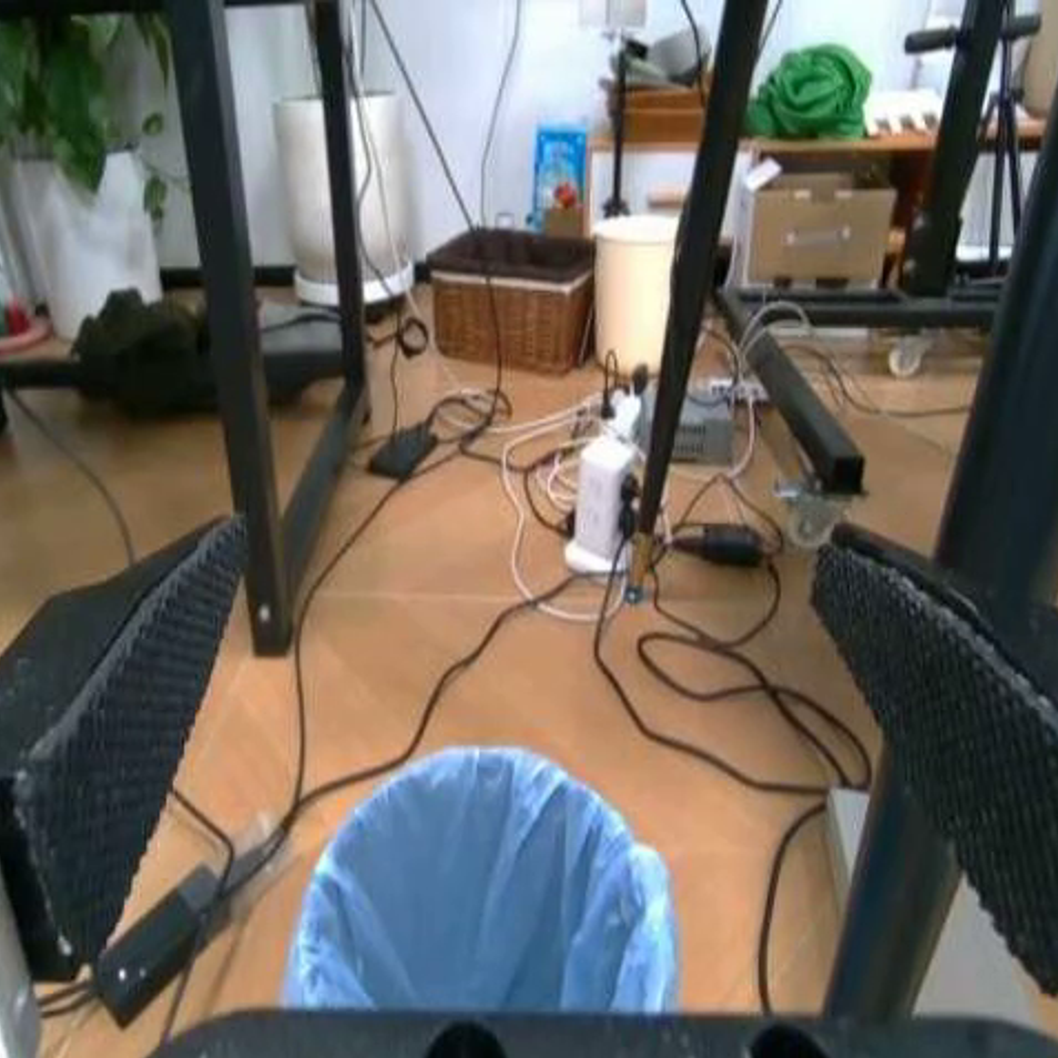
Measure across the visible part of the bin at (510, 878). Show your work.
True size ≈ 23.0 cm
Endpoints: (311, 876), (668, 881)
Size in pixels = √((668 − 311)² + (881 − 876)²) = 357 px
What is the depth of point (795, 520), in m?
1.211
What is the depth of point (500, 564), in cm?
122.3
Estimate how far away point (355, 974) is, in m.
0.499
